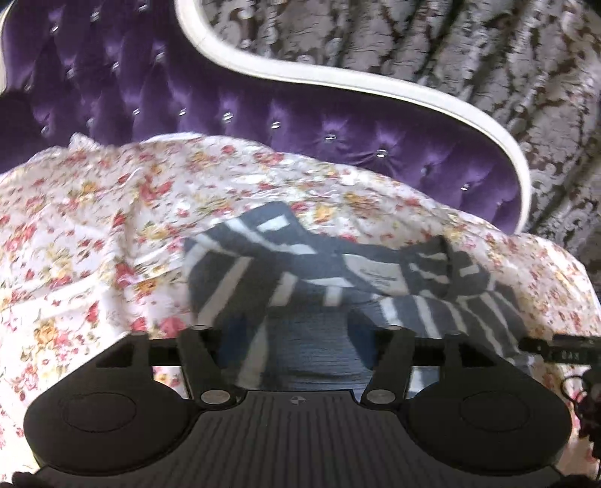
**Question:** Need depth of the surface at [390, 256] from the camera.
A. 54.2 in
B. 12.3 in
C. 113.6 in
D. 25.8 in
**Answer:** B.

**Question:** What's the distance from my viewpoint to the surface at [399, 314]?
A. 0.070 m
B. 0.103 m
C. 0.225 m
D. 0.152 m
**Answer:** C.

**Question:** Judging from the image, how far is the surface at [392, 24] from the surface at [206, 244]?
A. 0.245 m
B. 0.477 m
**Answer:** B.

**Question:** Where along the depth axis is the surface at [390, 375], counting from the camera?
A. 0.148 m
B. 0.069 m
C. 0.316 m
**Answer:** B.

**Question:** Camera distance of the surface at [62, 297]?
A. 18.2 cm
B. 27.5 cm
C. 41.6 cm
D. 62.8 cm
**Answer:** A.

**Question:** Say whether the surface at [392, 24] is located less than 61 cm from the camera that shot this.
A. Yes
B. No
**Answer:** A.

